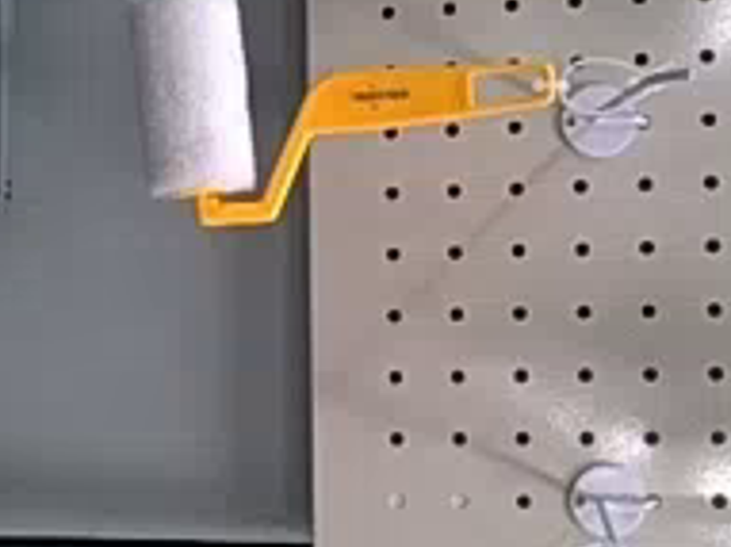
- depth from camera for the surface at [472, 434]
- 38.9 cm.
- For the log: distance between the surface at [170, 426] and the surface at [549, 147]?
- 24.1 cm.
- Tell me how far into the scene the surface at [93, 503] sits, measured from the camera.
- 44.0 cm.
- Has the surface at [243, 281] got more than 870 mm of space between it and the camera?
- No.
